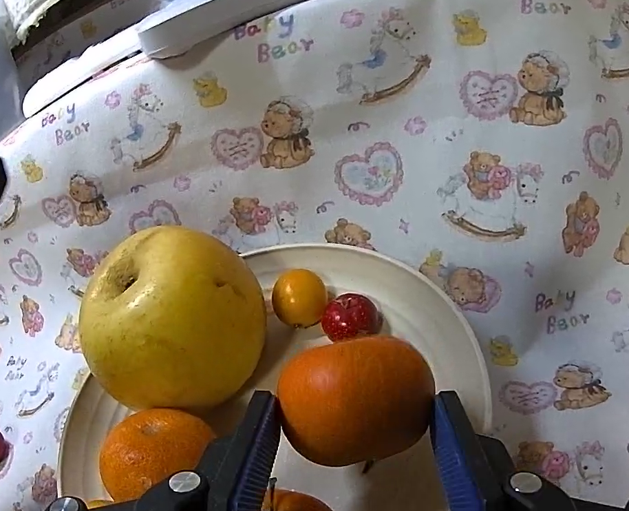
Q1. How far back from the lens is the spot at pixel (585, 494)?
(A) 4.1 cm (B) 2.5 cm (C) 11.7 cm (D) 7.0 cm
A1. (C) 11.7 cm

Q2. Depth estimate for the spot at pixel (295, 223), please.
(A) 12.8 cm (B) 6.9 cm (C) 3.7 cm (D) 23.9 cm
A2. (D) 23.9 cm

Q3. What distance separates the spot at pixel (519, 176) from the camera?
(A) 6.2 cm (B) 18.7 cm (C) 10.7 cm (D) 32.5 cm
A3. (B) 18.7 cm

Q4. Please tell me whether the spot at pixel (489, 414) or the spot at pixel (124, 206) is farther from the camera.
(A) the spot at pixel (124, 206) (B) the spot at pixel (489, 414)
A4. (A) the spot at pixel (124, 206)

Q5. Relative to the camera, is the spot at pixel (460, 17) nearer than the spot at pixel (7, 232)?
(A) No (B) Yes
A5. (B) Yes

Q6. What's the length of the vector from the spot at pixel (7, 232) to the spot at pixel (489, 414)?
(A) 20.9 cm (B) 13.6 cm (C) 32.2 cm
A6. (C) 32.2 cm

